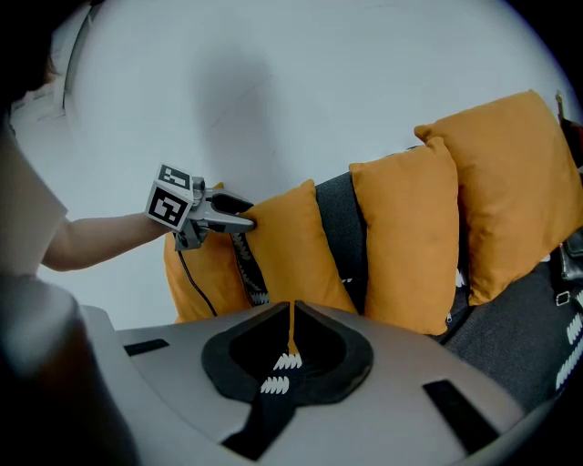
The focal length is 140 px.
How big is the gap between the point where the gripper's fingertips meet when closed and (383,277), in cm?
19.3

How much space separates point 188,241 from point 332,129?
15.30 inches

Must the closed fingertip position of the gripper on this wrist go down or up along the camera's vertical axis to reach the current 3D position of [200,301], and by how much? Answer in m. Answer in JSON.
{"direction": "down", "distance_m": 0.142}

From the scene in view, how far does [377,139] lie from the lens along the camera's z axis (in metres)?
0.252

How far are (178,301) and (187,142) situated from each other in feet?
1.691

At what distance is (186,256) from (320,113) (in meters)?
0.518

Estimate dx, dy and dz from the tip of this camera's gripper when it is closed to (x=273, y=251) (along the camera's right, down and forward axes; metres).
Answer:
(-0.028, -0.017, 0.158)

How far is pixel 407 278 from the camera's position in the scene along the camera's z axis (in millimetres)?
172

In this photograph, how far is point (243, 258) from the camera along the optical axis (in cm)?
44.9

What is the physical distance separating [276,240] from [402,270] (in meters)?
0.221

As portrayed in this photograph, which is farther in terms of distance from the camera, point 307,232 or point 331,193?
point 331,193

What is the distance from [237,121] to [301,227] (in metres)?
0.315

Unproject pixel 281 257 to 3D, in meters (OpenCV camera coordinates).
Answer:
(-0.019, 0.046, 0.258)

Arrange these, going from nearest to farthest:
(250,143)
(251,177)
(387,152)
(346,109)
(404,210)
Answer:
(404,210), (346,109), (387,152), (250,143), (251,177)

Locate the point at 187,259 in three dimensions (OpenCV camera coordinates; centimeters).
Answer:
(-31.3, 8.0, 35.1)

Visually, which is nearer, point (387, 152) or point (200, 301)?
point (387, 152)

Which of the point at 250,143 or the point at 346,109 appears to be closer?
the point at 346,109

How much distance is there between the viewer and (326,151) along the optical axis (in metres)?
0.295

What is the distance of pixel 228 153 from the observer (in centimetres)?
33.4

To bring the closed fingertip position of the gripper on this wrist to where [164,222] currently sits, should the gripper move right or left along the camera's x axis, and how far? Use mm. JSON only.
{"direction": "left", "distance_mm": 200}

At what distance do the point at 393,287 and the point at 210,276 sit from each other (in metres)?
0.404

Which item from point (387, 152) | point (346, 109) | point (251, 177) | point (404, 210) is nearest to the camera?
point (404, 210)

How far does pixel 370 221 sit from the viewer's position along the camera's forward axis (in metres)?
0.219

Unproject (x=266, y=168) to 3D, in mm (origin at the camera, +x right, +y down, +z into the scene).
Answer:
(-68, -173, 347)

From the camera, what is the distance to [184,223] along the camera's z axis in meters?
0.191

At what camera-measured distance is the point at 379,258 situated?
20.9 cm

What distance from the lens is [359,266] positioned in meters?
0.337
